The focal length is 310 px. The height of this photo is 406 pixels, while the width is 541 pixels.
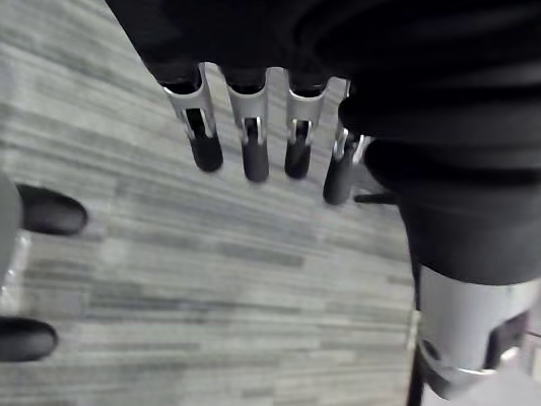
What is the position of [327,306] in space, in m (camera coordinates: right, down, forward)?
(0.165, 0.299, 0.871)

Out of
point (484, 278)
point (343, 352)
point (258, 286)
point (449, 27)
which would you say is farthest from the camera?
point (343, 352)

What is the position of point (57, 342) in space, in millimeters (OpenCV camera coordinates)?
(-386, 254, 560)

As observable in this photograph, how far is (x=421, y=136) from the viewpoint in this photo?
6.2cm

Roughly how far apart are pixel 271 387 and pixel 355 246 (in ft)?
1.498

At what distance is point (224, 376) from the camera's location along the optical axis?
28.39 inches

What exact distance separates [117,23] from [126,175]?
0.874 feet

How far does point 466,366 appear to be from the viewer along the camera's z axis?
0.124m

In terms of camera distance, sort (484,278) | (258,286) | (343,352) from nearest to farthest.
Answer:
(484,278), (258,286), (343,352)

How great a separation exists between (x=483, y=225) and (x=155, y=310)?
0.673 meters

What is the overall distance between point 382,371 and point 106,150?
1.049 m

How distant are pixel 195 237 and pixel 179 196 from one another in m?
0.094

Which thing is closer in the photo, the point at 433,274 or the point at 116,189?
the point at 433,274

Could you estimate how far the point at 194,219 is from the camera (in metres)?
0.670

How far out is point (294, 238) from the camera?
801mm

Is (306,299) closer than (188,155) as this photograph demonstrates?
No

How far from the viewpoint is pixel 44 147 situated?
0.541 meters

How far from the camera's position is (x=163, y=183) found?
0.637 meters

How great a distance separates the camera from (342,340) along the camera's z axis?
0.911 meters

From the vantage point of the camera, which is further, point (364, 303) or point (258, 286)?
point (364, 303)

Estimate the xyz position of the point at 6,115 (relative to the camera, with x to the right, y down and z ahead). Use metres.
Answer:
(-0.414, -0.137, 0.508)

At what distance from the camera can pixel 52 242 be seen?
552 mm

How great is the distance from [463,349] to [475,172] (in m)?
0.090
